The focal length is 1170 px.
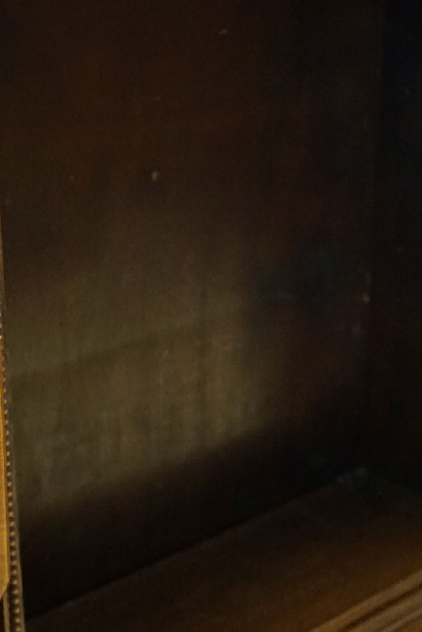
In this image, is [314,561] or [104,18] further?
[314,561]

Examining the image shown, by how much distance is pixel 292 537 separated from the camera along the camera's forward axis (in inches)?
78.8

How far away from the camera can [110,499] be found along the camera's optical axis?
71.8 inches

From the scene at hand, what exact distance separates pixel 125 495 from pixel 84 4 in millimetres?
753

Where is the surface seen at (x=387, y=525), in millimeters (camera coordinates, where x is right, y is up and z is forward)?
(307, -366, 2048)

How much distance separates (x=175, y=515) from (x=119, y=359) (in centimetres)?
32

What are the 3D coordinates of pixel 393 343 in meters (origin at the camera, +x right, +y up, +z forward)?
(0.33, -0.05, 2.14)

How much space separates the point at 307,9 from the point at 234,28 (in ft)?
0.54

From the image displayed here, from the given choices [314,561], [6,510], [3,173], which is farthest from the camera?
[314,561]

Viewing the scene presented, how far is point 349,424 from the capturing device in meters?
2.22

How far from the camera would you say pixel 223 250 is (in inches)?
73.8

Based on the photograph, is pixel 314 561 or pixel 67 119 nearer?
pixel 67 119

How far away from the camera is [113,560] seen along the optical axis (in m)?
1.85

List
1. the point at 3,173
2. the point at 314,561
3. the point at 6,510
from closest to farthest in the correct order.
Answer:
the point at 6,510 < the point at 3,173 < the point at 314,561

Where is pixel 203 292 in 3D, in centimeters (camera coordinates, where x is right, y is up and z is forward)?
(-1, 4, 186)

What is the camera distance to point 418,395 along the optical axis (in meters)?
2.12

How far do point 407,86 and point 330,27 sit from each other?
0.18 metres

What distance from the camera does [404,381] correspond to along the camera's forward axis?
214 centimetres

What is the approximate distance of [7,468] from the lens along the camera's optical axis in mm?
1215

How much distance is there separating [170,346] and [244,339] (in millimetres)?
165

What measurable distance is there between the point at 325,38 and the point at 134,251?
506 millimetres

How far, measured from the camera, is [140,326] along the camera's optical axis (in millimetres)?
1789

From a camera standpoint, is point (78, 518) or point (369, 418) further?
point (369, 418)
